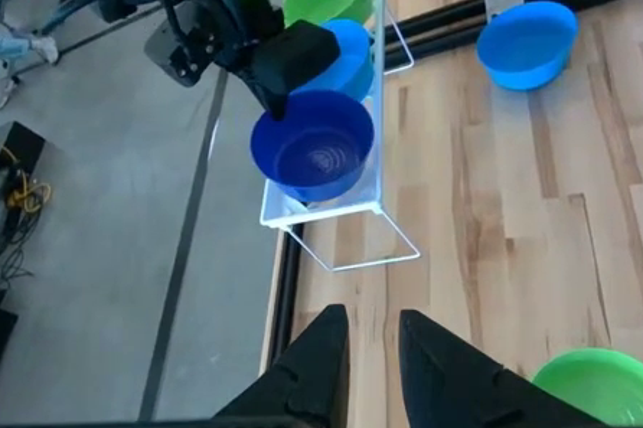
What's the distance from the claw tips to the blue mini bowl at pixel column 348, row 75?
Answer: 436 millimetres.
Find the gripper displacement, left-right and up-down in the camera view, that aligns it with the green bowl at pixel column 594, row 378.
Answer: Right: 227 millimetres and down: 203 millimetres.
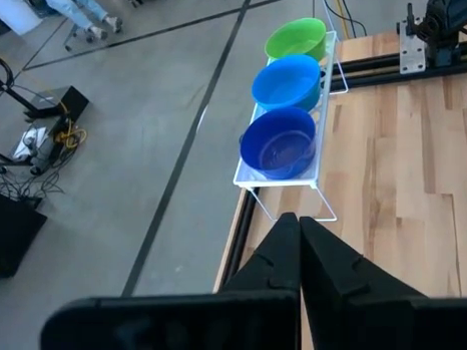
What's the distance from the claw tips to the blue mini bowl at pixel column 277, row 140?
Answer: 433 millimetres.
